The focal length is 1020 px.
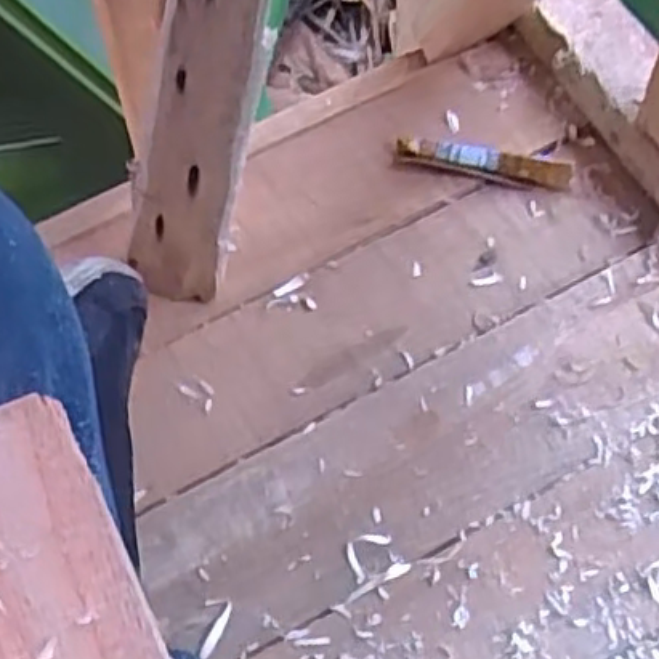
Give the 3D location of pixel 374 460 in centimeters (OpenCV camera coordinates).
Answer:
(2.4, 6.9, 52.8)

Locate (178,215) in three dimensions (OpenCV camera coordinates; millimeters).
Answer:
(-80, -60, 543)

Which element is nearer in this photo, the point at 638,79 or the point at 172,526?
the point at 172,526

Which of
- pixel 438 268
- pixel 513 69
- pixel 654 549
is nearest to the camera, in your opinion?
pixel 654 549

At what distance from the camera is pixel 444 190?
607 millimetres

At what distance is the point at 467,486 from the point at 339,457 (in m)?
0.068

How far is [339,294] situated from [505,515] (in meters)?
0.158

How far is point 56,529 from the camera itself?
0.285m

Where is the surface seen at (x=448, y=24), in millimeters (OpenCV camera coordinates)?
(71, -181, 620)

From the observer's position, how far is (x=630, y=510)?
20.00 inches

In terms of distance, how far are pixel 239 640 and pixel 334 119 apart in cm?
32.2

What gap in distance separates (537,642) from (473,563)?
49mm

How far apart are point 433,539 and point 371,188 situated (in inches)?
8.60

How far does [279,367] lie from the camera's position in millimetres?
564

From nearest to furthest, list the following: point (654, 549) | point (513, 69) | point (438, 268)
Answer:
1. point (654, 549)
2. point (438, 268)
3. point (513, 69)

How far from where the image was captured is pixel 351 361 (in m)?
0.559

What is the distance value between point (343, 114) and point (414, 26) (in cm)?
7.6

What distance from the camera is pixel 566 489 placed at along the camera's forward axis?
0.516 metres

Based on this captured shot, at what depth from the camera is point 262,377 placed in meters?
0.560

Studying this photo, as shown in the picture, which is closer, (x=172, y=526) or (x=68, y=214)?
(x=172, y=526)

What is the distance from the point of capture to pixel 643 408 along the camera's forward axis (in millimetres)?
536

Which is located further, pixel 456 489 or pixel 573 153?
pixel 573 153

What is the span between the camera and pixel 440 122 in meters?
0.630
